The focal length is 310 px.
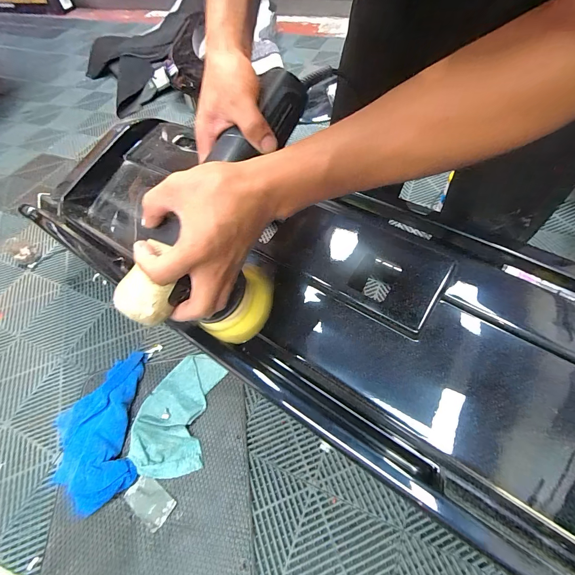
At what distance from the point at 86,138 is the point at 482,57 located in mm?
2074

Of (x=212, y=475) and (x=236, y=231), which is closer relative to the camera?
(x=236, y=231)

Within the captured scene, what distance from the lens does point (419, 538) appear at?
2.074ft

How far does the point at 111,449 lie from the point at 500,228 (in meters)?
0.899

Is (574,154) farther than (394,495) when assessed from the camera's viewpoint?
No

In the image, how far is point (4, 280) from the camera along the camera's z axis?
1.078m

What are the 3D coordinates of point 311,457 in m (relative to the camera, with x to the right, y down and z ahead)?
(0.057, 0.397, 0.723)

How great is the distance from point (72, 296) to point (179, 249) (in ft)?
3.322

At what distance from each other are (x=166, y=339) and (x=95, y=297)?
0.311m

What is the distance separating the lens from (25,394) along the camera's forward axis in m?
0.856

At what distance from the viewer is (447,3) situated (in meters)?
0.344

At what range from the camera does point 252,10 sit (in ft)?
1.026

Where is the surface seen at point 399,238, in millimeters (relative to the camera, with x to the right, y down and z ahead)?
(172, -76, 476)

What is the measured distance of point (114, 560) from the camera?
0.643m

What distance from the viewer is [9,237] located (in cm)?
118.1

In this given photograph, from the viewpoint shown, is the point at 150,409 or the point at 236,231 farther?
the point at 150,409

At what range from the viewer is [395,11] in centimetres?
38.5

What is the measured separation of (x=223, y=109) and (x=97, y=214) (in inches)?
18.19

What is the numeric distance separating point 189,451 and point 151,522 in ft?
0.490

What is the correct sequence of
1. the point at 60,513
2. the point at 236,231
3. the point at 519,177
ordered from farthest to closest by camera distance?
the point at 60,513
the point at 519,177
the point at 236,231

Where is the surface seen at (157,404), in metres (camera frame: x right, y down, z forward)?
(-0.328, 0.295, 0.777)

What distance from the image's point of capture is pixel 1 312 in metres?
1.012

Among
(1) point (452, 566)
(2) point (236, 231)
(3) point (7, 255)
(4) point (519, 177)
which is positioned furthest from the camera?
(3) point (7, 255)
